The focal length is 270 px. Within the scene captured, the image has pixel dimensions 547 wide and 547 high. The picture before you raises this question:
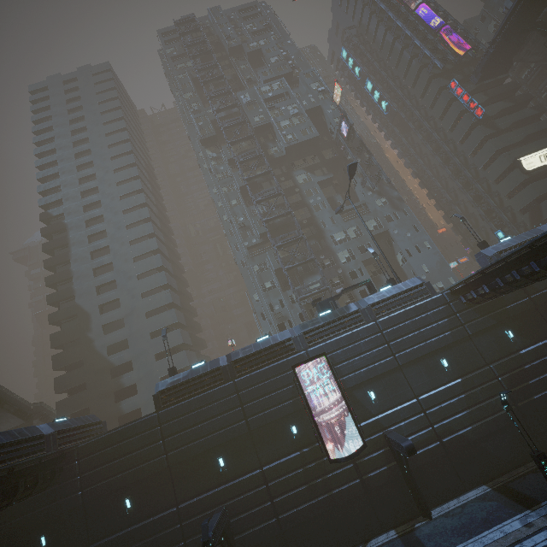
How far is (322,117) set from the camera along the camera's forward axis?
4719 cm

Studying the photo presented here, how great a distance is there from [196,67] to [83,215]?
1358 inches

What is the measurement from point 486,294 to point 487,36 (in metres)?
69.6

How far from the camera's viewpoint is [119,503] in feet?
60.6

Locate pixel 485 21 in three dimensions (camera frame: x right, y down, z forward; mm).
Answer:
(43609, -51681, 56156)

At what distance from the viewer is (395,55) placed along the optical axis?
2076 inches

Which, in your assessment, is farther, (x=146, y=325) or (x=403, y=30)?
(x=403, y=30)

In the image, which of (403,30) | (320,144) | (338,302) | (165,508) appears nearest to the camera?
(165,508)

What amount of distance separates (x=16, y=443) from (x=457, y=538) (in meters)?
25.4

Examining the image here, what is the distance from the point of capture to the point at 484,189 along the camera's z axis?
45.6 metres

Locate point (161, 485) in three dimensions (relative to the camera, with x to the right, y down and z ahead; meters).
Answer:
(-7.69, 14.52, 18.70)

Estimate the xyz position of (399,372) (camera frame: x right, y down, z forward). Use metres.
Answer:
(9.42, 7.38, 20.44)

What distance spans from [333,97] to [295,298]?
115 ft

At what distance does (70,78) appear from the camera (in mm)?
56406

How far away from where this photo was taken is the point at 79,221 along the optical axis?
4362cm

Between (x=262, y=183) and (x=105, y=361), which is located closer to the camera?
(x=105, y=361)

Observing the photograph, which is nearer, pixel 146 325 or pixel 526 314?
pixel 526 314

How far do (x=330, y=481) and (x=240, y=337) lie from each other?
5159 cm

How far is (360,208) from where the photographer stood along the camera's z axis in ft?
141

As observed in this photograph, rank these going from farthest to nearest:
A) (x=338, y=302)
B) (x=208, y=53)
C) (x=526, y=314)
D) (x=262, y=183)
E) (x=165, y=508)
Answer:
(x=208, y=53)
(x=262, y=183)
(x=338, y=302)
(x=526, y=314)
(x=165, y=508)

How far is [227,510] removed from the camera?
703 inches

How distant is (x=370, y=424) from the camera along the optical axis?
1914 centimetres

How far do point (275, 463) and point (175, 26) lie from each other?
78266mm
